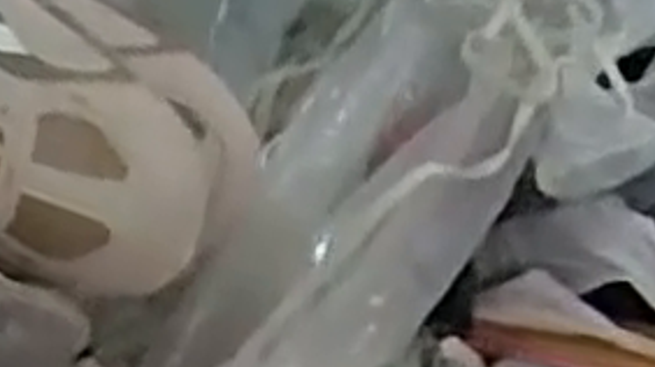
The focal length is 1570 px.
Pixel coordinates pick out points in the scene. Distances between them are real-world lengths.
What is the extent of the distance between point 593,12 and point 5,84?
34.3 cm

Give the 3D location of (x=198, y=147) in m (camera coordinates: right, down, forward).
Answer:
(-0.062, -0.017, 0.754)

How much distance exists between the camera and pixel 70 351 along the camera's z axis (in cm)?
75.2

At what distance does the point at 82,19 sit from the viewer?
75.6 cm

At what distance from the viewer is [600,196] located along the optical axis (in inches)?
34.09

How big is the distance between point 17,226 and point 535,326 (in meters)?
0.29

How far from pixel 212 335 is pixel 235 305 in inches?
1.00

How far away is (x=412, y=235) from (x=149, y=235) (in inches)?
4.86

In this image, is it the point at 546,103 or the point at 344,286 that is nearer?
the point at 344,286

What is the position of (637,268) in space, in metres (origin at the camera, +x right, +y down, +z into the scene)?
(0.159, 0.043, 0.829)

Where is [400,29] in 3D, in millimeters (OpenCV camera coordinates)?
(42, -88, 901)

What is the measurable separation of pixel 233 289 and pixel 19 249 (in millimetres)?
120

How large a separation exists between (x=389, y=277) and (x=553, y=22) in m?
0.21

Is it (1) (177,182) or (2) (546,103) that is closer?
(1) (177,182)

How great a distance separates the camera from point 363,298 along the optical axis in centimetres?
73.2

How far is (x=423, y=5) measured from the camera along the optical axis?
35.17 inches

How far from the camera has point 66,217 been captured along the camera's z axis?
70.6 centimetres

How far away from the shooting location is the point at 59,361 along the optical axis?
2.467ft

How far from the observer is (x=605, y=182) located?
0.85 m

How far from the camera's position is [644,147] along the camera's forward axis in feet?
2.77
